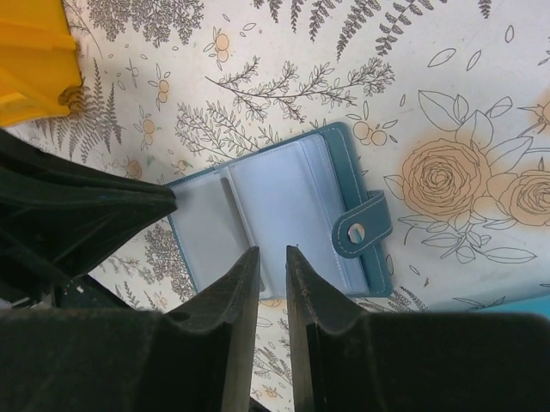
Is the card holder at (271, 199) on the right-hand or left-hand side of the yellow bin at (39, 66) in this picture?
Right.

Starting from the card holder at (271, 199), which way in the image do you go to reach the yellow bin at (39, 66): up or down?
Up.

